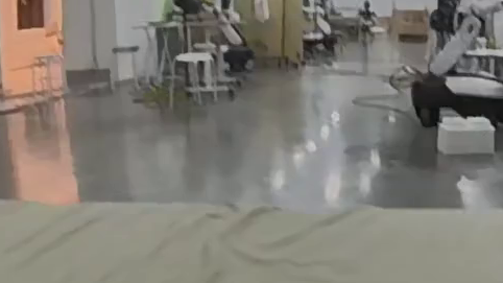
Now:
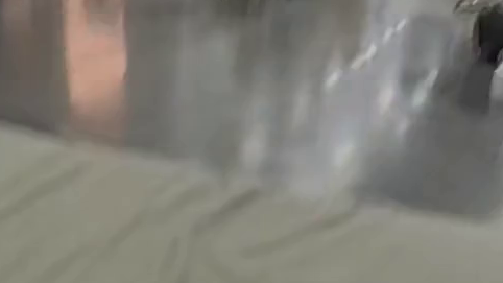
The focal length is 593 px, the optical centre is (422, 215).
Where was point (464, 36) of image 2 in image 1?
[402, 107]
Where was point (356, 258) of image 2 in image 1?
[362, 239]
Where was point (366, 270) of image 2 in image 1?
[373, 245]
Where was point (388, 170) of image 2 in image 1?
hidden
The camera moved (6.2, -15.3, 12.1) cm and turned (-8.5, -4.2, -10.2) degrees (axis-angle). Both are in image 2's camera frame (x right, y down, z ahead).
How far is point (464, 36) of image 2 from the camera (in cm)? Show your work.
Match in image 1: (402, 107)
Lens distortion: too large to triangulate
Depth ≈ 460.0 cm
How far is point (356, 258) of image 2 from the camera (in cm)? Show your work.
Match in image 1: (362, 239)
Lens distortion: small
With the camera's turn undone = (362, 239) rotated by (8.5, 4.2, 10.2) degrees = (410, 144)
Shift in y = 144 - 258 = -114 px
Pixels from centre = 144 - 215 = -71 px
Depth = (focal length · move down - pixels from centre · move ahead) / shift = (593 · (-15.3) - (-71) · 12.1) / (-114) = (-9072.9 - (-859.1)) / (-114) = -8213.8 / (-114) = 72.1 cm
